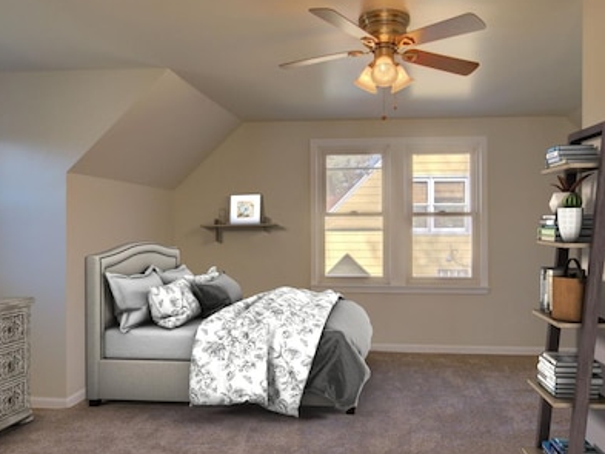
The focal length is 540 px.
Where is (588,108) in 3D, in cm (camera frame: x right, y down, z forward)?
(134, -56, 244)

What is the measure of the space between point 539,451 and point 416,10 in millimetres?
2291

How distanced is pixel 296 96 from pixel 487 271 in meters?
2.68

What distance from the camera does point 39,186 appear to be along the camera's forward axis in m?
4.17

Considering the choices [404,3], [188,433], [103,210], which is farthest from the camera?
[103,210]

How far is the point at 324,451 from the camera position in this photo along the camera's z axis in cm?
315

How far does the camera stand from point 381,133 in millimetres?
5812

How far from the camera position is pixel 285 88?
4.57 m

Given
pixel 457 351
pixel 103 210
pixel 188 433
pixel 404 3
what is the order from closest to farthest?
1. pixel 404 3
2. pixel 188 433
3. pixel 103 210
4. pixel 457 351

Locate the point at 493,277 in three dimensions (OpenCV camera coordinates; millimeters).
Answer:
(2019, 536, 5580)

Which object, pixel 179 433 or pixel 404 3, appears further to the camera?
pixel 179 433

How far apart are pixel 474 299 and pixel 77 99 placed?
4130 millimetres

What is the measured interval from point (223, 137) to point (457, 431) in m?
3.92

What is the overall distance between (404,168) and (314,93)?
1.53m

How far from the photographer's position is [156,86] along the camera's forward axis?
411 cm

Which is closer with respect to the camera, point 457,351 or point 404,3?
point 404,3

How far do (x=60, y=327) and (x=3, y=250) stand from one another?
73 cm

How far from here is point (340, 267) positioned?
5932mm

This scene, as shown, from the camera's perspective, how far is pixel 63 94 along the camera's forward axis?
163 inches

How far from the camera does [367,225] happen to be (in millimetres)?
5867

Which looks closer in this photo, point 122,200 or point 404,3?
point 404,3

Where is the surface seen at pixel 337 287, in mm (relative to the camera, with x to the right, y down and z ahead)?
(394, 652, 5884)

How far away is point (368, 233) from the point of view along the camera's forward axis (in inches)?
231
